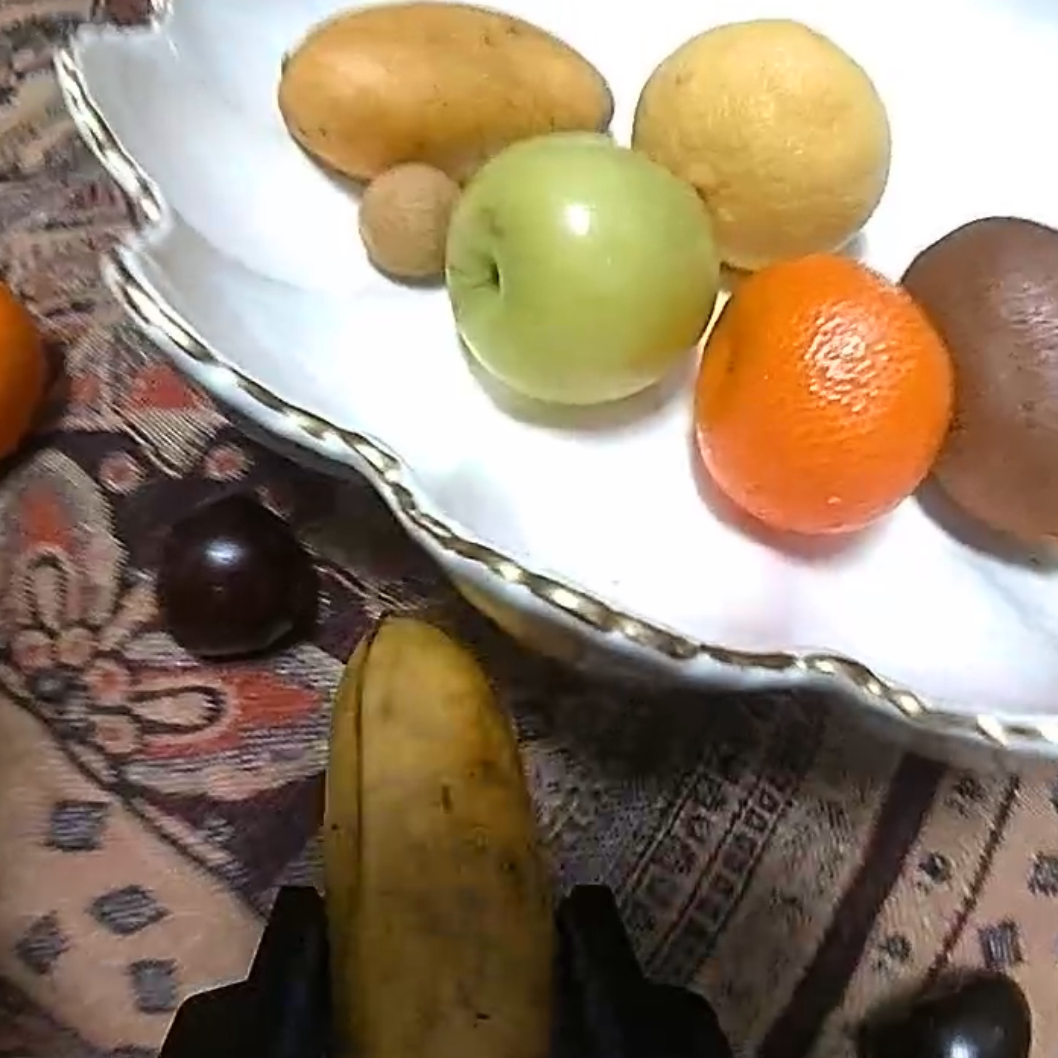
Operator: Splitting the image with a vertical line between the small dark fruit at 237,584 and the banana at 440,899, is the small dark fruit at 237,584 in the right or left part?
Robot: left
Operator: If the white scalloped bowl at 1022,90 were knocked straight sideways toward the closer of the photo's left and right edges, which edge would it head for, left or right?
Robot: right
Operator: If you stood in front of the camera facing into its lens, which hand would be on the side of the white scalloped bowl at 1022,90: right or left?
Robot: left
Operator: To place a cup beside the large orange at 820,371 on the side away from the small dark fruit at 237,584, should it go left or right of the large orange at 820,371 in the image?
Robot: right
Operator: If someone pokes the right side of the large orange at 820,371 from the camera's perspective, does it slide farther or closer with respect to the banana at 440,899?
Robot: closer
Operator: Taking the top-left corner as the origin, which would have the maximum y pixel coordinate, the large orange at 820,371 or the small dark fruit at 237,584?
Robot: the small dark fruit
